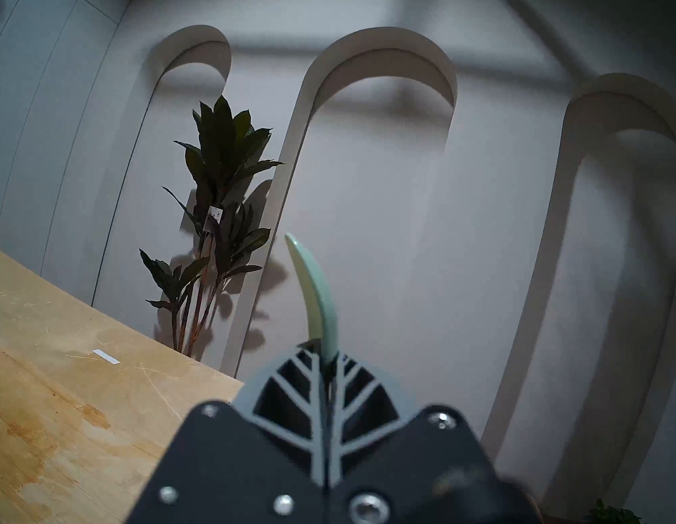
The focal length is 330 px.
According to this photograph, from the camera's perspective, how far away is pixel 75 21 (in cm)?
173.8

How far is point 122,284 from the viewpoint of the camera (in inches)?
82.74

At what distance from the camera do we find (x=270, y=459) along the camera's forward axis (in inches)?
2.59

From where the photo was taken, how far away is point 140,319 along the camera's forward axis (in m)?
2.036

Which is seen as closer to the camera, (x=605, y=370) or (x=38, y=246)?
(x=605, y=370)

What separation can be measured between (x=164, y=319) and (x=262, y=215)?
0.841 meters

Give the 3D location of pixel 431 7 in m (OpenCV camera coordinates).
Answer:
(0.497, -1.329, 1.545)

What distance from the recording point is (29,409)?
8.20 inches

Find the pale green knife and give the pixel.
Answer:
(311, 292)

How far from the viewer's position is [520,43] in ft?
4.675

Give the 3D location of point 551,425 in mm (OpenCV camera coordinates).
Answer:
(1021, 778, 1429)

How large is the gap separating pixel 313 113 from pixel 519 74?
109.0 cm

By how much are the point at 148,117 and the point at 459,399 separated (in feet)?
8.617

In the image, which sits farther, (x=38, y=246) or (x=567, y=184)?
(x=38, y=246)

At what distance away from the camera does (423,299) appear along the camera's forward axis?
1.456 meters

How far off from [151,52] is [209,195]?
1.412 metres

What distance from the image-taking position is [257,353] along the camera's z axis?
1826 millimetres
